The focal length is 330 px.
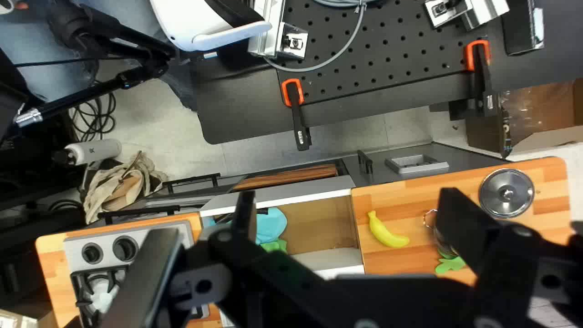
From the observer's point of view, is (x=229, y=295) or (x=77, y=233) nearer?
(x=229, y=295)

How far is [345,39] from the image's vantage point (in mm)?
521

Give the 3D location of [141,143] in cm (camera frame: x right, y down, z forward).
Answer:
(-61.7, -8.9, 138.3)

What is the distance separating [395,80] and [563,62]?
0.853ft

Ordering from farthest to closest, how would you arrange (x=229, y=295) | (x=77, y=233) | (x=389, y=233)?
(x=77, y=233) > (x=389, y=233) > (x=229, y=295)

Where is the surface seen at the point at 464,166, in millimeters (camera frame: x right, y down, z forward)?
(362, 4, 696)

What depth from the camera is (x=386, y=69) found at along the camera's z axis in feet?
1.717

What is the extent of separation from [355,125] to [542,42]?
0.795 m

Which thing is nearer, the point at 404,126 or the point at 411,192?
the point at 411,192

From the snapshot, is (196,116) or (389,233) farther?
(196,116)

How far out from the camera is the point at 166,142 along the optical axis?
1.368 metres

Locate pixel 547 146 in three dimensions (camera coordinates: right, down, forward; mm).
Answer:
(588, -43, 766)

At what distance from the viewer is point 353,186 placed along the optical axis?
0.732 m

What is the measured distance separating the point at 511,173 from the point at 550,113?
2.066 feet

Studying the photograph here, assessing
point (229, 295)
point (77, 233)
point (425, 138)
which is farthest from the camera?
point (425, 138)

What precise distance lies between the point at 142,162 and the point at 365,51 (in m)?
1.103

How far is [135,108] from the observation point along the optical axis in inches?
53.74

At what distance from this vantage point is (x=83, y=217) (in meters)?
1.366

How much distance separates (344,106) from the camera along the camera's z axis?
0.544m

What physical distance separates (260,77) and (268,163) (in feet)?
2.616

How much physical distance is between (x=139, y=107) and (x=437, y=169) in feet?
3.787

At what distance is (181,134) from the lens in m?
1.355

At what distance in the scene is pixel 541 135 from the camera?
2.874 feet
